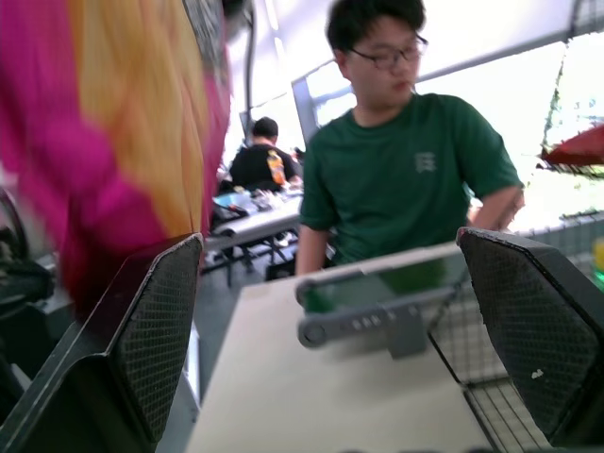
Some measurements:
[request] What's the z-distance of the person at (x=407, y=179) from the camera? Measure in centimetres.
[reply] 85.2cm or so.
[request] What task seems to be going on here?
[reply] The gripper is held out over a pale table with a grey device on it, but it isn't clear what task is being done.
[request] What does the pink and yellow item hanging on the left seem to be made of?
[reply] It seems to be made of a soft, flexible material such as fabric.
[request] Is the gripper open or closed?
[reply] It is open.
